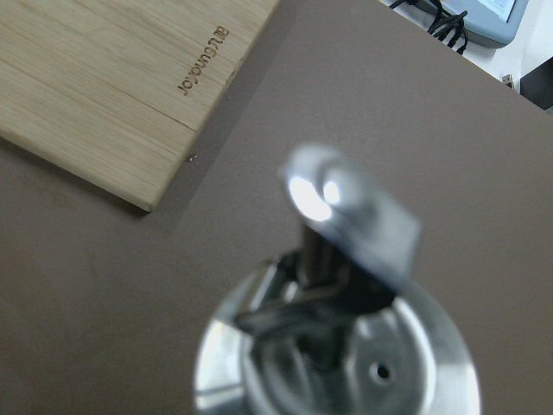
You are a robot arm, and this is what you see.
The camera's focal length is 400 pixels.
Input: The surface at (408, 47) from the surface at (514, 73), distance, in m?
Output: About 0.28 m.
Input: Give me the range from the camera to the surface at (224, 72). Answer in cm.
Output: I'd say 30 cm.
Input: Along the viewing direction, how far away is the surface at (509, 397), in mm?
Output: It's about 313 mm away.
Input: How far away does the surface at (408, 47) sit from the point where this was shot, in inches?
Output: The camera is 15 in from the surface at (408, 47).
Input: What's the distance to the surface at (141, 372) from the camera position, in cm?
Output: Around 25 cm.
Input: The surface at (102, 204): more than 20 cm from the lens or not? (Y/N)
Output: Y.
